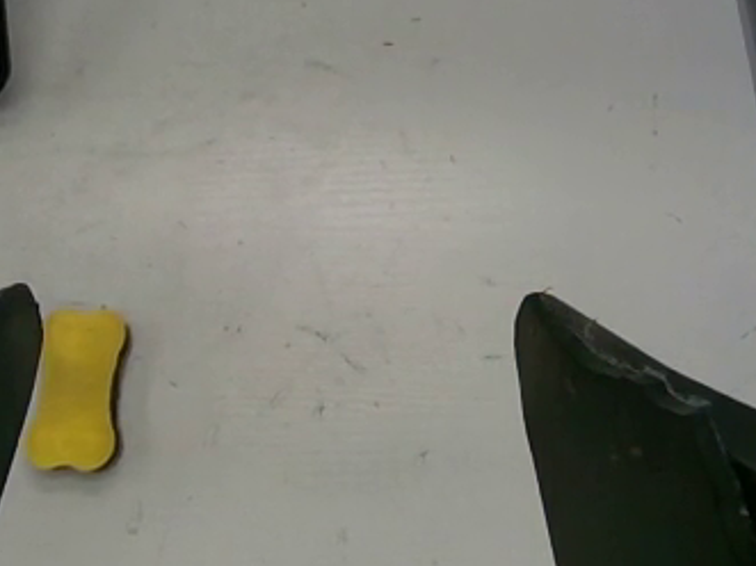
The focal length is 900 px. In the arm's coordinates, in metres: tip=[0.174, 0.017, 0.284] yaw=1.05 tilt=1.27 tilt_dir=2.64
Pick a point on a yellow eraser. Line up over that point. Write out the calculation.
Yellow eraser: pixel (74, 434)
Where the gripper would land: (318, 477)
Gap right in the image ≈ -0.108 m
Gap up in the image ≈ 0.016 m
Image right, in the arm's axes = (cos(yaw), sin(yaw)) = (cos(1.05), sin(1.05)) = (0.498, 0.867)
Image up, in the arm's axes = (-sin(yaw), cos(yaw)) = (-0.867, 0.498)
Move = gap right × image right + gap up × image up = -0.108 × (0.498, 0.867) + 0.016 × (-0.867, 0.498) = (-0.068, -0.086) m
Target = tip + move = (0.174, 0.017) + (-0.068, -0.086) = (0.106, -0.069) m
Length of the move = √((-0.068)² + (-0.086)²) = 0.110 m
Already lined up (within 0.02 m)? 0.110 ≥ 0.02, so no
